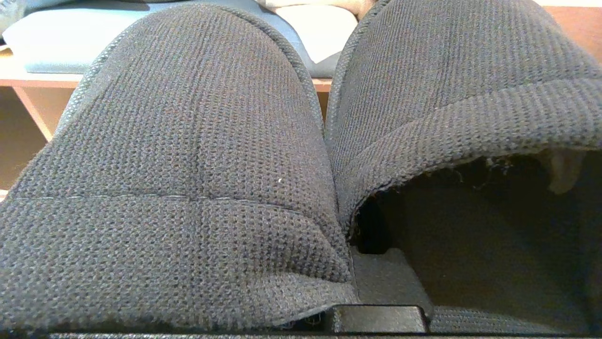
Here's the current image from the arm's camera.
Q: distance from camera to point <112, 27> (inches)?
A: roughly 23.9in
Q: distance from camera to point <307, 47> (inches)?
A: roughly 24.4in
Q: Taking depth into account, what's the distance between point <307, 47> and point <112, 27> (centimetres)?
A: roughly 39.7cm
